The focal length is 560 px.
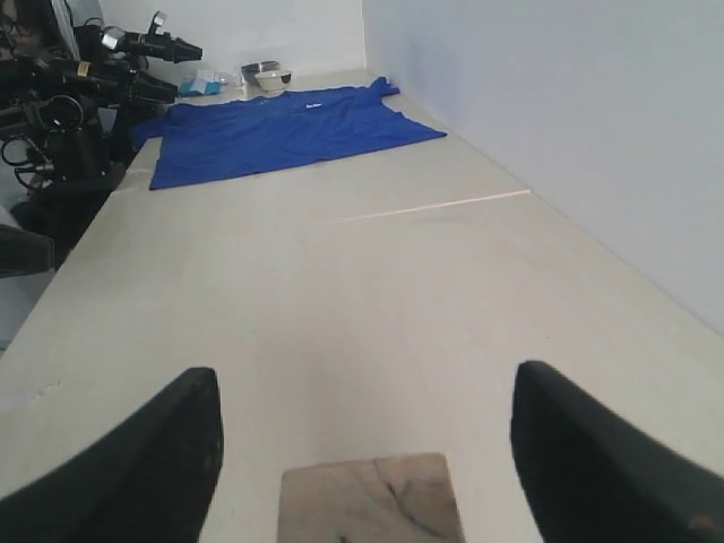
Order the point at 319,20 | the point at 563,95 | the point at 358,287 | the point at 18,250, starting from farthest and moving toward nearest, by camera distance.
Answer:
the point at 319,20, the point at 563,95, the point at 358,287, the point at 18,250

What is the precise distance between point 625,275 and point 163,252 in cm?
59.7

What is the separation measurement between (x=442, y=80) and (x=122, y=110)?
2.680ft

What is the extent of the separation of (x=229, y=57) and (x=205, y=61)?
84mm

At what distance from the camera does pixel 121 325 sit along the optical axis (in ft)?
2.06

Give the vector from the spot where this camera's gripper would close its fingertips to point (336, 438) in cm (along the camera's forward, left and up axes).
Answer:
(33.1, 2.1, -11.8)

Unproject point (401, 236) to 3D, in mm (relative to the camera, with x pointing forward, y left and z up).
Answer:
(766, -56, 19)

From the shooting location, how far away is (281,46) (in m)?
1.98

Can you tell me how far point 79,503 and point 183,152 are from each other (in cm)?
125.0

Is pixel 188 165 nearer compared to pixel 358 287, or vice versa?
pixel 358 287

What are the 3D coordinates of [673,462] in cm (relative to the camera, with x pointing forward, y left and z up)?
(7.9, -4.4, -3.0)

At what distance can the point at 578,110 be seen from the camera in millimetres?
703

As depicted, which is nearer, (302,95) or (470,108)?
(470,108)

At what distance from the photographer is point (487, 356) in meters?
0.52

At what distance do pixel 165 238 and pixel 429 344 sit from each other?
18.51 inches

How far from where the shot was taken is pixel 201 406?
0.347ft

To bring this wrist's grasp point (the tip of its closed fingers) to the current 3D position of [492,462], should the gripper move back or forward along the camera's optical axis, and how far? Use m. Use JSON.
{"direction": "forward", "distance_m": 0.297}

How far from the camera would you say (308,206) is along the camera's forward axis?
896 mm

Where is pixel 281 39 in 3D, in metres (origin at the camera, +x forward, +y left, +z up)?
(1.972, 0.278, 0.744)

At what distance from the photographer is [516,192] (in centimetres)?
86.6

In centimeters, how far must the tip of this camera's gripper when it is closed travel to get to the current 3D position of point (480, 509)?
31.0

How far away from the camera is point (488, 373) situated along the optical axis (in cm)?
50.3

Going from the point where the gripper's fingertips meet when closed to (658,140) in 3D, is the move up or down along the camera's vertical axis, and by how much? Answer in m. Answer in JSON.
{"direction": "up", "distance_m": 0.144}

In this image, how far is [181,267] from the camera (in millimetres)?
742

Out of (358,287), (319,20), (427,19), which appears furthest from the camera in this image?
(319,20)

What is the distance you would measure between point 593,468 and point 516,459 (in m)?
0.04

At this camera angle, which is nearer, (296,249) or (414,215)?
(296,249)
